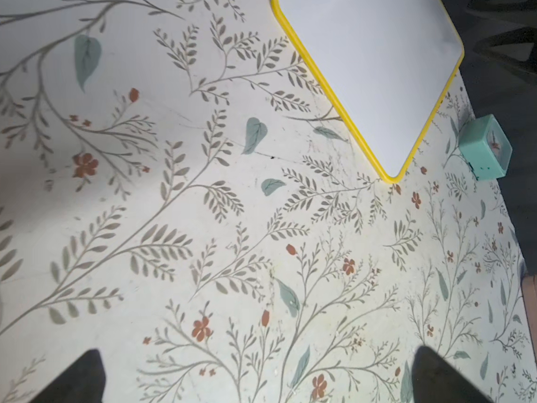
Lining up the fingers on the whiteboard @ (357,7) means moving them 110mm to the right and 93mm up.
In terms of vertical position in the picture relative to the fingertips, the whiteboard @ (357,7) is further up.
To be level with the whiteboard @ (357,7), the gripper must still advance 321mm.
